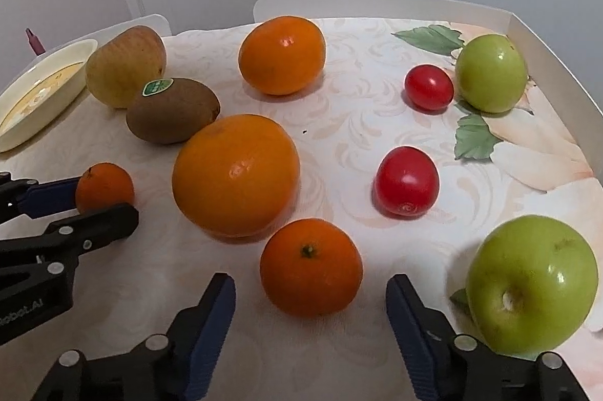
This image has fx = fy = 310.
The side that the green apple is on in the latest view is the right.
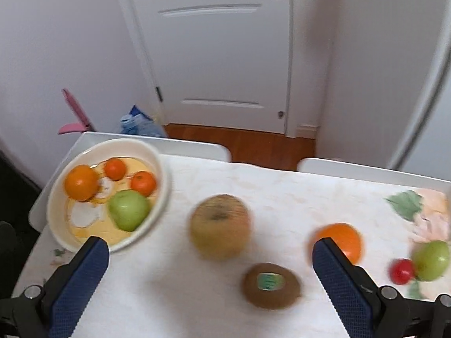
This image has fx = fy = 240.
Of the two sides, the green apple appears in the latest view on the left.
